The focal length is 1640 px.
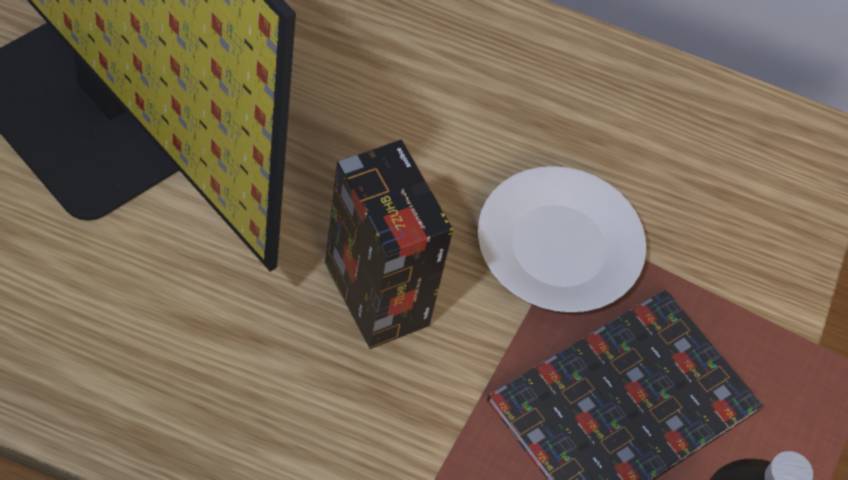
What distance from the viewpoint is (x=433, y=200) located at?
4.589 feet

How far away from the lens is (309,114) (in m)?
1.645

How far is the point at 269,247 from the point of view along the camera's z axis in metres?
1.417

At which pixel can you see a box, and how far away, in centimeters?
[386,243], 137.1 centimeters

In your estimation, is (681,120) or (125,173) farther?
(681,120)

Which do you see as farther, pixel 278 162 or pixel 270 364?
pixel 270 364

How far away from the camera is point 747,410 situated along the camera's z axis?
1.511 m

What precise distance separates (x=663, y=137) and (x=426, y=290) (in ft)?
1.174

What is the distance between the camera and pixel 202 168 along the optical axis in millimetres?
1441

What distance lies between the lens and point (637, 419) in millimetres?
1493

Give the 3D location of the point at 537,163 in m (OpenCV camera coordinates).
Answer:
(0.114, -0.077, 1.645)

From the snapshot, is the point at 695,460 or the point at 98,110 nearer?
the point at 695,460

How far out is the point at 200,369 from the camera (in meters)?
1.485

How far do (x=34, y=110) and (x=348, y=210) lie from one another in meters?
0.371

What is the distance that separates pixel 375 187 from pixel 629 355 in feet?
1.004

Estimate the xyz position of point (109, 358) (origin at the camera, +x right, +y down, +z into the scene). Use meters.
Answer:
(-0.284, 0.107, 1.480)

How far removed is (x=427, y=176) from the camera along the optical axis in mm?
1622

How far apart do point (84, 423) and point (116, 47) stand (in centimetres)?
33.3
